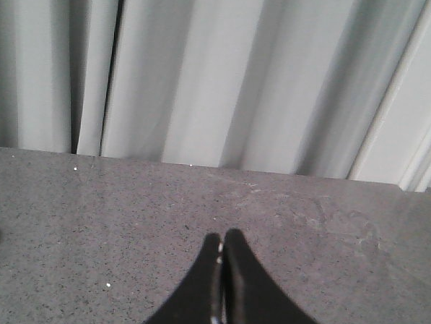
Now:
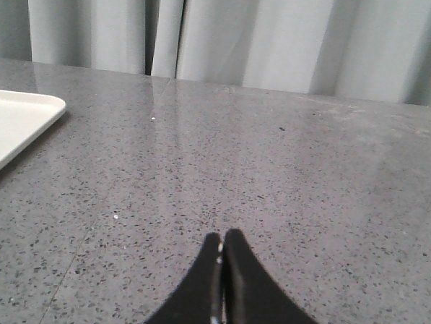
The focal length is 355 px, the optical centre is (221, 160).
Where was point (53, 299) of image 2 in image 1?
out of view
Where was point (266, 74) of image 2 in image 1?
[184, 148]
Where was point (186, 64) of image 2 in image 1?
[110, 144]
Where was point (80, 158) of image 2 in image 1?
[10, 294]
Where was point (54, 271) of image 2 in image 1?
out of view
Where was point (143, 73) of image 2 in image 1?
[69, 152]
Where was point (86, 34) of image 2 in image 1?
[12, 114]
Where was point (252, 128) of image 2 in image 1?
[162, 228]
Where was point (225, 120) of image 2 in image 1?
[140, 219]
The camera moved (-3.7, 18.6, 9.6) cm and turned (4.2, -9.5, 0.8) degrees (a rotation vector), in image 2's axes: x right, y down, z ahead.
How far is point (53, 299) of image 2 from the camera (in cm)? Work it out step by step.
Match in image 1: out of view, so can't triangulate
Depth by eye ≈ 19.0 cm
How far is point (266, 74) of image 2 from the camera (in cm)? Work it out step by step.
Match in image 1: (184, 148)
Lens distortion: small
With the camera's turn undone = (184, 148) rotated by (-4.2, 9.5, -0.8) degrees = (243, 174)
Shift in y = 174 - 74 = 100 px
Pixels from centre = 174 - 160 = 14 px
Depth = (focal length * move down - pixels from centre * move ahead) / shift = (355 * 18.6 - 14 * 9.6) / 100 = (6603 - 134.4) / 100 = 6468.6 / 100 = 64.7 cm
